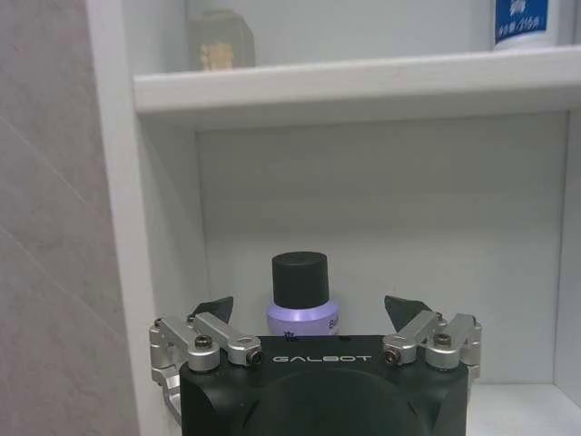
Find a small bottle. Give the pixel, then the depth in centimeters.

(300, 304), 21.0 centimeters

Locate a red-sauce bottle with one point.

I don't see any red-sauce bottle in this image.

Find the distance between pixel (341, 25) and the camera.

Approximately 25.0 centimeters.

